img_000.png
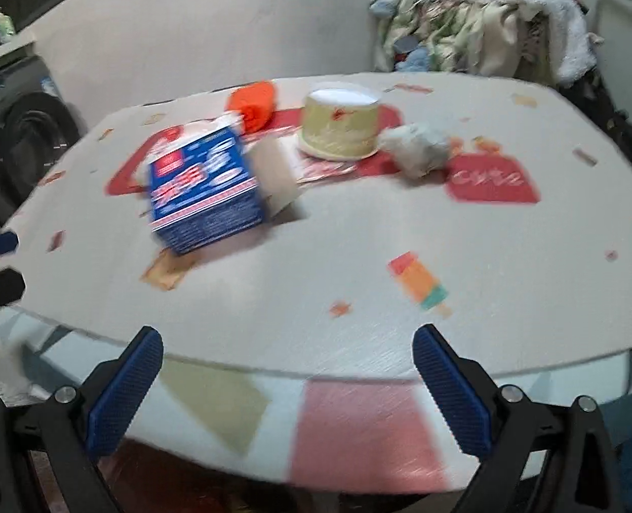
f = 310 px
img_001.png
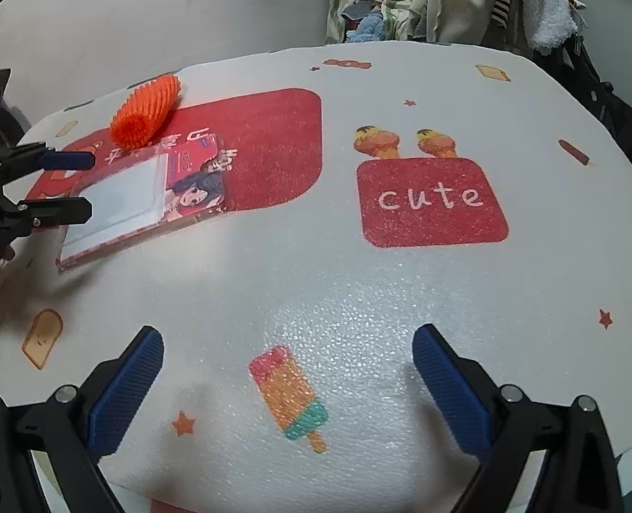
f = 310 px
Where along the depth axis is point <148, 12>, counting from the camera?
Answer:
Around 0.694 m.
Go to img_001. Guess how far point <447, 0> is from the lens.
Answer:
Around 0.417 m.
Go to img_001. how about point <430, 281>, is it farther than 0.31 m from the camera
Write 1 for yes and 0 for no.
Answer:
0
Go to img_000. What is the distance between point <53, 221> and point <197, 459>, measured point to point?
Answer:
My estimate is 0.370 m.
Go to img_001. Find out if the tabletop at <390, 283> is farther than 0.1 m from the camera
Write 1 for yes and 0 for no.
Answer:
1
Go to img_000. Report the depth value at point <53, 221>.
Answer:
The camera is 0.311 m from point <53, 221>.
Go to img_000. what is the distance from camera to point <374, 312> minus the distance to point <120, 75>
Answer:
Close to -0.730 m.
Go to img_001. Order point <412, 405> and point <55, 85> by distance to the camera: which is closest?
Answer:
Point <412, 405>, by the look of it.
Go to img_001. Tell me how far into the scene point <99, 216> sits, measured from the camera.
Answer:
Roughly 0.205 m.
